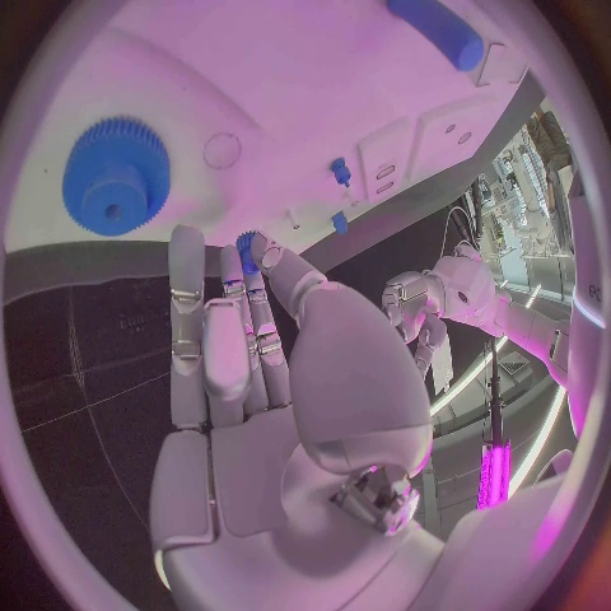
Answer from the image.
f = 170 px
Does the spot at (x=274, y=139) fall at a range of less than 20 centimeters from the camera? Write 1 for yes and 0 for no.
1
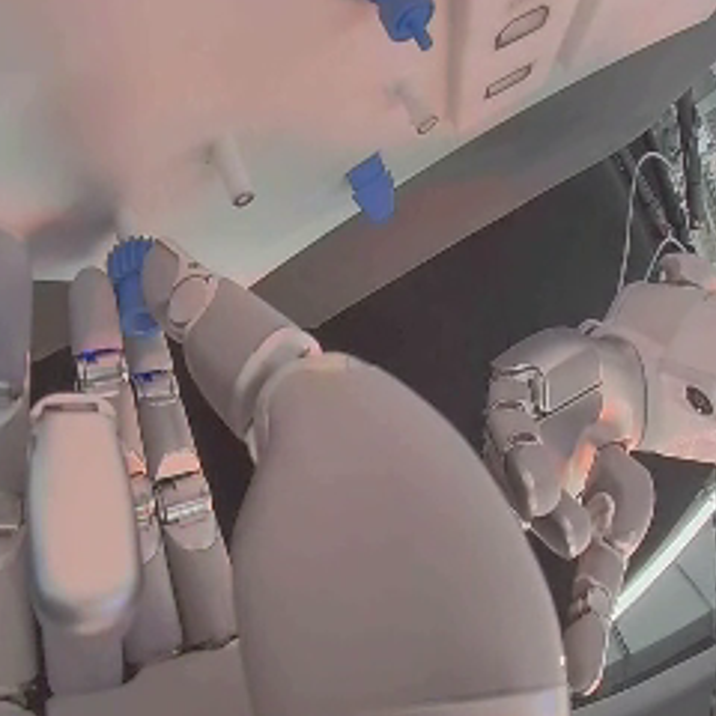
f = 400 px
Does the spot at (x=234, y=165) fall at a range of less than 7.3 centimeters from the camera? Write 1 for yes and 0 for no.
0
